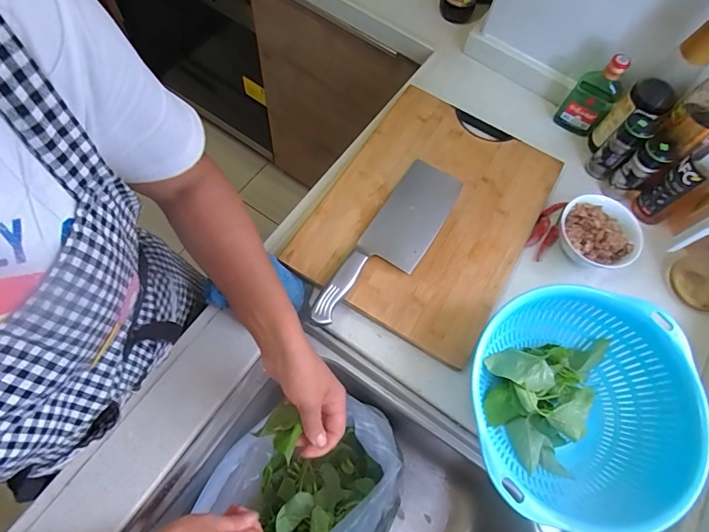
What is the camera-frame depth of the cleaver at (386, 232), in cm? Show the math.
Edge pixels: (436, 168), (326, 325)
Actual span across the line of sight ≈ 25.9 cm
Span in pixels = √((436 - 326)² + (325 - 168)²) = 192 px
Focal length ≈ 430 px
Distance from the camera = focal length × actual span / span in pixels = 430 × 25.9 / 192 = 58.0 cm
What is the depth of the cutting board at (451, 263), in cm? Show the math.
Edge pixels: (450, 104), (348, 304)
Actual span across the line of sight ≈ 32.5 cm
Span in pixels = √((450 - 348)² + (304 - 104)²) = 225 px
Distance from the camera = focal length × actual span / span in pixels = 430 × 32.5 / 225 = 62.1 cm
